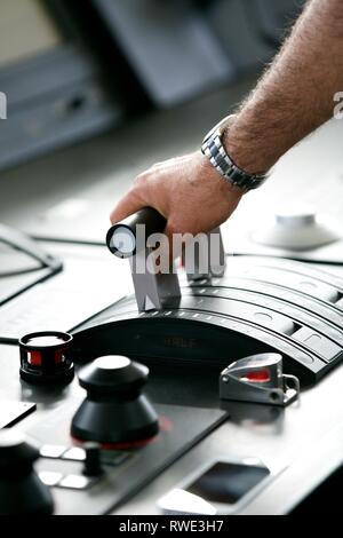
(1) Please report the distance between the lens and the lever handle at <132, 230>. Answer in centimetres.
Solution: 149.0 centimetres
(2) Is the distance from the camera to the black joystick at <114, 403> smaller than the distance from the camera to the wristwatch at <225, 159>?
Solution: yes
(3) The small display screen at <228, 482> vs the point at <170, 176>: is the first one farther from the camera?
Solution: no
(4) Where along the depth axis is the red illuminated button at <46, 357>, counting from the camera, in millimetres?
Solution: 1447 millimetres
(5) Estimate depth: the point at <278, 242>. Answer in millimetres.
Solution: 1767 millimetres
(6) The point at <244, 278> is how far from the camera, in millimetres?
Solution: 1550 millimetres
